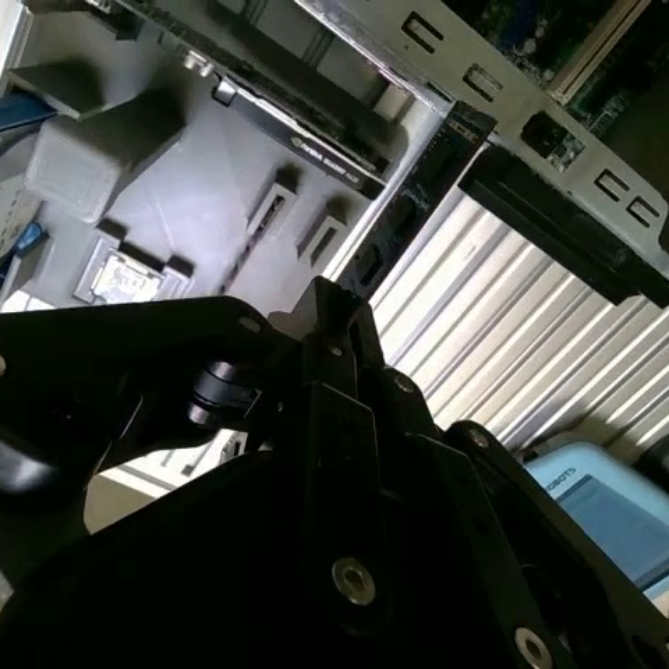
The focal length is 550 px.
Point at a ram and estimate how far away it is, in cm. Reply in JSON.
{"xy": [428, 180], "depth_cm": 13.3}
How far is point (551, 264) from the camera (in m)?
0.36
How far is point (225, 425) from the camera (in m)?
0.11
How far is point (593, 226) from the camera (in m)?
0.20
